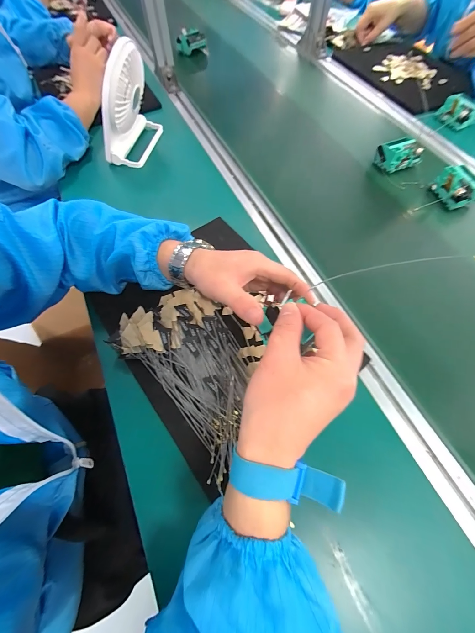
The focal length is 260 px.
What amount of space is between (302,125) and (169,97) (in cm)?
34.7

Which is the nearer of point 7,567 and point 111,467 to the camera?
point 7,567

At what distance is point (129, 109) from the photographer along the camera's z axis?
1.551 ft

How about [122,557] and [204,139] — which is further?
[204,139]

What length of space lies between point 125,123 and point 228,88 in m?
0.438

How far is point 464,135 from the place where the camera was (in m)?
0.582

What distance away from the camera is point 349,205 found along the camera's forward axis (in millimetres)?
700

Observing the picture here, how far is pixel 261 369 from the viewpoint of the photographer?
18.7cm

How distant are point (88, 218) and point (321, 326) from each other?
31.2cm

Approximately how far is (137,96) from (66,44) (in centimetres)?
46.2

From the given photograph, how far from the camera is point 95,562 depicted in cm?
34.5

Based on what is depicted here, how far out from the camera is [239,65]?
0.780m

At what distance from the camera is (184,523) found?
0.846 feet

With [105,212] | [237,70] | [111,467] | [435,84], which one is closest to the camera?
[105,212]

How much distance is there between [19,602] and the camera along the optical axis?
19.6 centimetres

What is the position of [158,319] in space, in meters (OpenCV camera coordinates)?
(-0.102, 0.004, 0.335)

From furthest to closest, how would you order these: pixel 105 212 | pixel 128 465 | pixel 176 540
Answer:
pixel 105 212 > pixel 128 465 > pixel 176 540

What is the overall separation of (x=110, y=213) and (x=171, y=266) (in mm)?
122

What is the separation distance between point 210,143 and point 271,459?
62.3 cm

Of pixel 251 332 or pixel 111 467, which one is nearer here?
pixel 251 332

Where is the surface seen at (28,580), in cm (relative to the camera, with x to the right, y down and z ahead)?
(-17.4, 21.9, 21.5)

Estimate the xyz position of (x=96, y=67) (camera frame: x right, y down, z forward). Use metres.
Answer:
(-0.302, -0.533, 0.555)

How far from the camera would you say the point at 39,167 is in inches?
18.45
